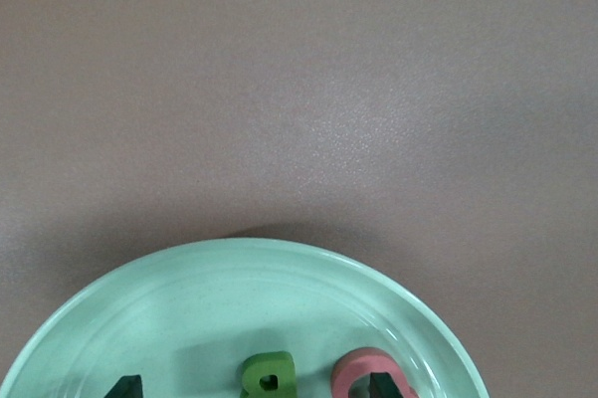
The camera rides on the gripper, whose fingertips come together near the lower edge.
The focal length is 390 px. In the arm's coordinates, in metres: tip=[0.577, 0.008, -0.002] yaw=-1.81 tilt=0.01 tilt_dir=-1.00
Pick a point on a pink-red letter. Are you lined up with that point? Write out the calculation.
Pink-red letter: pixel (359, 390)
Spot straight below the gripper: (256, 380)
Offset right in the image: about 0.043 m
Offset up in the image: about -0.005 m
Image right, in the arm's axes = (cos(yaw), sin(yaw)) = (cos(-1.81), sin(-1.81)) = (-0.237, -0.972)
Image up, in the arm's axes = (-sin(yaw), cos(yaw)) = (0.972, -0.237)
Move = offset right * image right + offset up * image up = 0.043 * (-0.237, -0.972) + (-0.005) * (0.972, -0.237) = (-0.015, -0.041) m
Target = tip + move = (0.577, 0.008) + (-0.015, -0.041) = (0.562, -0.033) m
Length of the move = sqrt((-0.015)^2 + (-0.041)^2) = 0.044 m
Lined up (within 0.02 m)? 0.044 >= 0.02, so no
